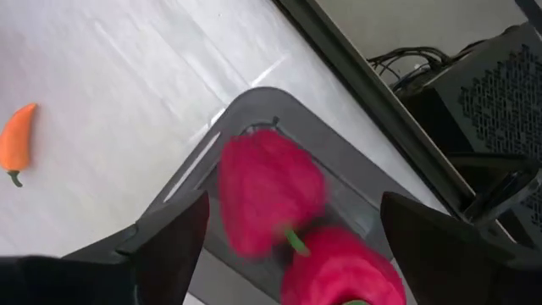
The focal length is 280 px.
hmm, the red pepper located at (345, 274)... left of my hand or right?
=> right
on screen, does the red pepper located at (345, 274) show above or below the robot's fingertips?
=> Below
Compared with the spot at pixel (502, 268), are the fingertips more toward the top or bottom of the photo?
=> Top
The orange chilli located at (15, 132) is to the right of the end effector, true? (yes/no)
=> No
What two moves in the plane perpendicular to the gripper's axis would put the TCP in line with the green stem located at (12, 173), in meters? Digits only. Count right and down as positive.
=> (-0.215, 0.034)
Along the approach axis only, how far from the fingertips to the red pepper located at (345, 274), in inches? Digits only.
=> 1.4
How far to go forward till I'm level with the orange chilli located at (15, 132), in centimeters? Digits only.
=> 10.8
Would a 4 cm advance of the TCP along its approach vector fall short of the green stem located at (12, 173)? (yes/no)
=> Yes
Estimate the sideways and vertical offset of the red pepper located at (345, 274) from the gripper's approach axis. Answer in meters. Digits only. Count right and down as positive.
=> (0.034, 0.073)
